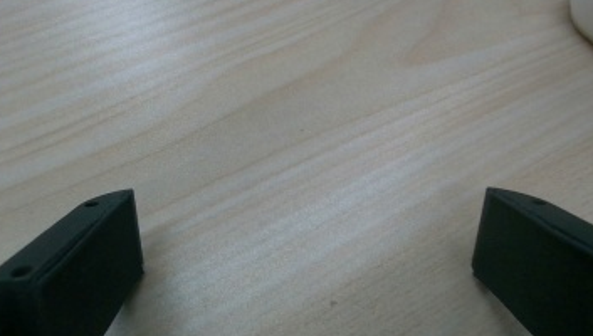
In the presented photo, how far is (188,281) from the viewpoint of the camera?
0.313 ft

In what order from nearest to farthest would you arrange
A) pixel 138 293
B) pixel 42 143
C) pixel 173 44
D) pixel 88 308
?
pixel 88 308 < pixel 138 293 < pixel 42 143 < pixel 173 44

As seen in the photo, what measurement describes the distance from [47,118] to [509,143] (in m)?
0.153

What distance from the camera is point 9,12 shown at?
142 millimetres

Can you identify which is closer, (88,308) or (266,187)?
(88,308)

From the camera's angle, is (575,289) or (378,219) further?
(378,219)

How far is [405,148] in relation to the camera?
119 mm

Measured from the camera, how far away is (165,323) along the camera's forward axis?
0.296 ft

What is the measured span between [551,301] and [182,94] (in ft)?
0.379

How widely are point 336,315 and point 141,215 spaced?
0.061m

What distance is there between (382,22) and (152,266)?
0.122 metres

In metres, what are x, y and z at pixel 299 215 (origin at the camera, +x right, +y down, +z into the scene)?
(0.001, 0.014, 0.106)

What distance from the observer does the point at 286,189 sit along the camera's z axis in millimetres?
110

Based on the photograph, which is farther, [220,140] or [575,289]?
[220,140]

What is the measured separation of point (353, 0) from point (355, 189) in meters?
0.086

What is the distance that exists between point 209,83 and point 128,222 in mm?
65

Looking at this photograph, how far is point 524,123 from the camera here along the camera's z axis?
0.415 feet

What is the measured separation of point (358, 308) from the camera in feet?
0.311

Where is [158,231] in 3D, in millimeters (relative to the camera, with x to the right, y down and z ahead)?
(-39, 18, 102)

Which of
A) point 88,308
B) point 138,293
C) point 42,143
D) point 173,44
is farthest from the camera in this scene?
point 173,44

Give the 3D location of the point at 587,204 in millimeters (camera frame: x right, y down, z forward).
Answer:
(87, 11, 113)

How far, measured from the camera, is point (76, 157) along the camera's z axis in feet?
0.366

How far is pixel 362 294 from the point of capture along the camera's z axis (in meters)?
0.096
